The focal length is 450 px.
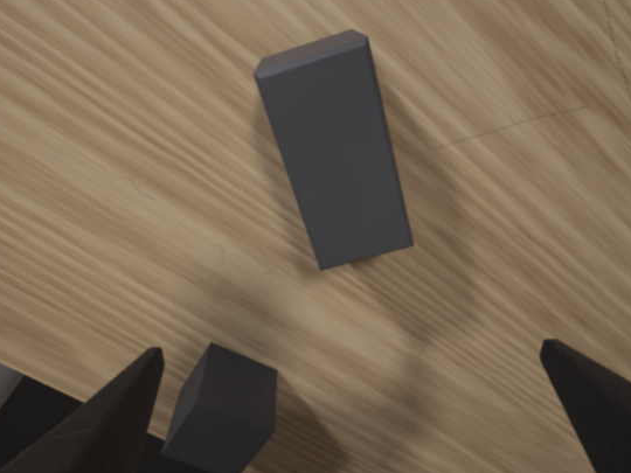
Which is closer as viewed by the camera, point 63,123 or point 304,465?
point 63,123

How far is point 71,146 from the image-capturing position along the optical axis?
0.143 metres

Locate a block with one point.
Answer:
[337, 147]

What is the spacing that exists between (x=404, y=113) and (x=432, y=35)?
0.078 ft

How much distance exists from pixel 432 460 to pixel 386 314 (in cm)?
9.4

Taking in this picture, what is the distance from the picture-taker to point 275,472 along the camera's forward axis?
0.731 ft

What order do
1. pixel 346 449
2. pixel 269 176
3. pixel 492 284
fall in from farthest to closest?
pixel 346 449 > pixel 492 284 > pixel 269 176

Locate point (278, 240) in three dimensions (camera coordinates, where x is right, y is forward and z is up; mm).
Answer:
(-13, 162, -1)

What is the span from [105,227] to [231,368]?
0.236 feet

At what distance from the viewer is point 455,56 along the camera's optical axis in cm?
13.5

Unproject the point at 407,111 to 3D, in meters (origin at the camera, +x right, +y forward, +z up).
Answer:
(0.029, 0.142, 0.040)

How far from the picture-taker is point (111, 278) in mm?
167

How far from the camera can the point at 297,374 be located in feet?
0.633

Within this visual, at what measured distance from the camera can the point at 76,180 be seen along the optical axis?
0.487 ft

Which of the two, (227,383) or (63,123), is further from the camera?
(227,383)

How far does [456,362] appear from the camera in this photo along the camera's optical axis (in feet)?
0.635

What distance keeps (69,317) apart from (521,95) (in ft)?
0.594

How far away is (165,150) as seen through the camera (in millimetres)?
145

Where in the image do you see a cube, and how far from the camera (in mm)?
(223, 412), 158 mm
